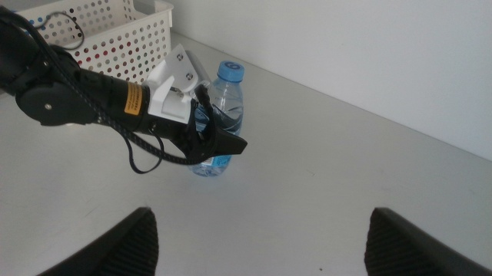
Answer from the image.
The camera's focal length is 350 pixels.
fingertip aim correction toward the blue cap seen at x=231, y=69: 1.0 inches left; 0.1 inches up
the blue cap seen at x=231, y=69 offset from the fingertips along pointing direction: 12.8 inches
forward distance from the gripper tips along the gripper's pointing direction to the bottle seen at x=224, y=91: 12.8 inches
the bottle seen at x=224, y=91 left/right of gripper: Left
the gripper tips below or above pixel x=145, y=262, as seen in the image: Above
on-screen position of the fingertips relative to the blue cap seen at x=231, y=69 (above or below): Below
